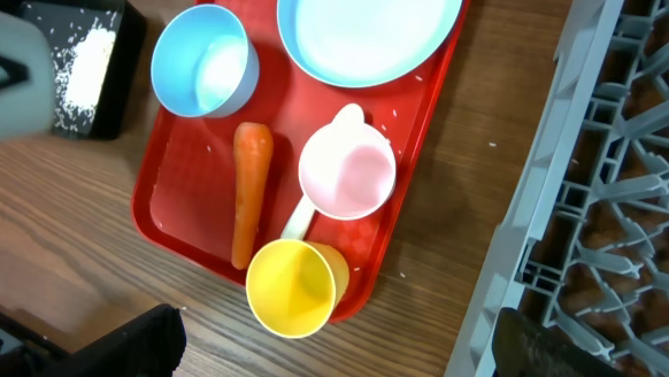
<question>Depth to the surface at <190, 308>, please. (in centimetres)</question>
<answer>Roughly 41.7 centimetres</answer>
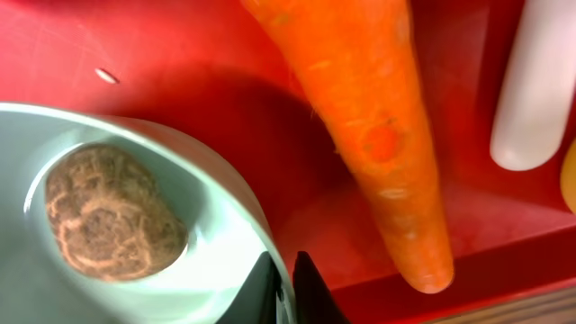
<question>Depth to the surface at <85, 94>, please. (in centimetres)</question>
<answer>Roughly 9.4 centimetres</answer>
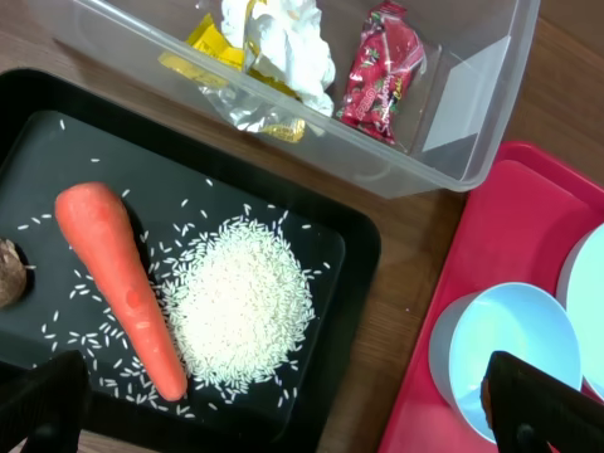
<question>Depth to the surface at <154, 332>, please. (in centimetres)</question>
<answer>Roughly 25.6 centimetres</answer>
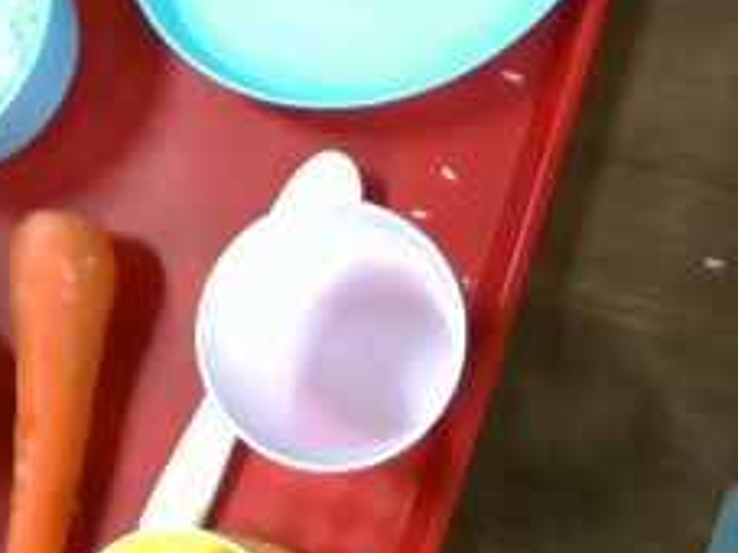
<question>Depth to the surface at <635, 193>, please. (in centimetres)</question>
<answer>Roughly 37.2 centimetres</answer>
